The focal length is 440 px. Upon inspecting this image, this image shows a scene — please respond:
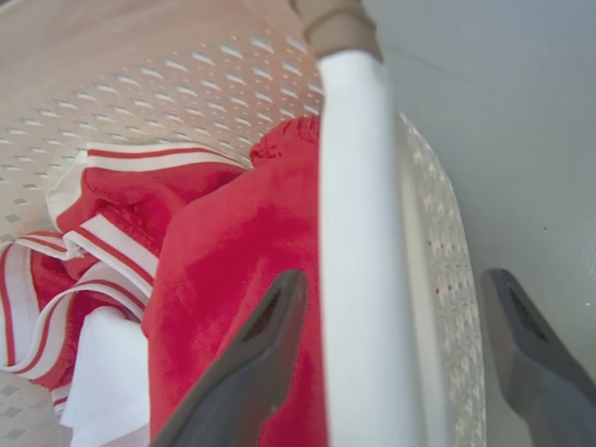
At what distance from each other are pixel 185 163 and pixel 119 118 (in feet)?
0.11

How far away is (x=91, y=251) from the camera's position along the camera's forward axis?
230 mm

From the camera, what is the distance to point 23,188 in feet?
0.81

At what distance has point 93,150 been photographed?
23.1 cm

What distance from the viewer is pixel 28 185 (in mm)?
247

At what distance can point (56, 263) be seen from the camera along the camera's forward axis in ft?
0.82

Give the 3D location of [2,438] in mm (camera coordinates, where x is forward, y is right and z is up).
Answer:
(250, -155, -114)

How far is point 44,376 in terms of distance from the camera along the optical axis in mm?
246

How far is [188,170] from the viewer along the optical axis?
0.737ft

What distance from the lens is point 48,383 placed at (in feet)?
0.82

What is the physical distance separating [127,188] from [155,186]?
0.56 inches

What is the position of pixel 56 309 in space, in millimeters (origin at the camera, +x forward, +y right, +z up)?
(240, -119, -44)

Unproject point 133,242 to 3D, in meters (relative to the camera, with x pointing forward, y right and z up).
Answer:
(0.223, -0.076, -0.009)

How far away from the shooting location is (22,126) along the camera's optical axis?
0.729 feet
